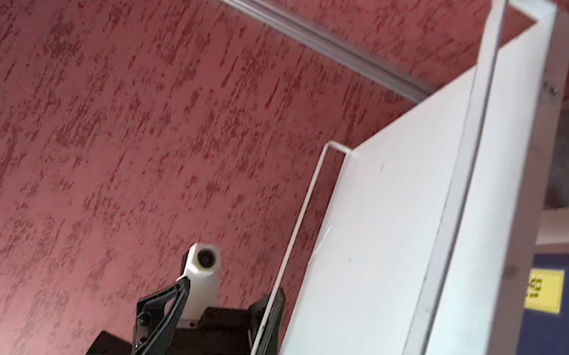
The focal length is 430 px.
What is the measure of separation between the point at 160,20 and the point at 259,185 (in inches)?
13.07

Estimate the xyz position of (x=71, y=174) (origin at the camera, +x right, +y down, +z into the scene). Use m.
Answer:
(-0.346, -0.008, 0.801)

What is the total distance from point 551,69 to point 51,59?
82.5 centimetres

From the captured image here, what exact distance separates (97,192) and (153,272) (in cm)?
15.9

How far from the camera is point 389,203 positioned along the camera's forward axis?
0.28 metres

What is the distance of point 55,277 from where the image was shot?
31.23 inches

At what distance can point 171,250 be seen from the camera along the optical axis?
0.82 metres

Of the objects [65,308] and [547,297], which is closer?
[547,297]

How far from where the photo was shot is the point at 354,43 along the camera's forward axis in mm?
839

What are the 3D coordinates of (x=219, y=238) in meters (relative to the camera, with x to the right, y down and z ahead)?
(-0.109, 0.101, 0.826)

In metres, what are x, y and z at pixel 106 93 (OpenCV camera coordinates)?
(-0.299, -0.139, 0.812)

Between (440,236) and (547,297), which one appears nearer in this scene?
(440,236)

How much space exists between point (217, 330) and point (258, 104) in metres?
0.45

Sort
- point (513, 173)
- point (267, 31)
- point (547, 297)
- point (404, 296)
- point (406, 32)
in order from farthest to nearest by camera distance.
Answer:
point (267, 31) → point (406, 32) → point (547, 297) → point (404, 296) → point (513, 173)

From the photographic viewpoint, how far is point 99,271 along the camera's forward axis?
2.628 feet

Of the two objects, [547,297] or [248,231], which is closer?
[547,297]

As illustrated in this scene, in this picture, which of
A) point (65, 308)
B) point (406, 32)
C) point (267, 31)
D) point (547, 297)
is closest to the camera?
point (547, 297)

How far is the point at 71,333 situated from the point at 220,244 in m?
0.26

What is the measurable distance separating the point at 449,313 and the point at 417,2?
0.56 metres

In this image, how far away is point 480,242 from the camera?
6.29 inches

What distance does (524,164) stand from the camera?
151mm

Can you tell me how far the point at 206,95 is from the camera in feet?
2.73

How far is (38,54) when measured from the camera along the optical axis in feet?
2.63
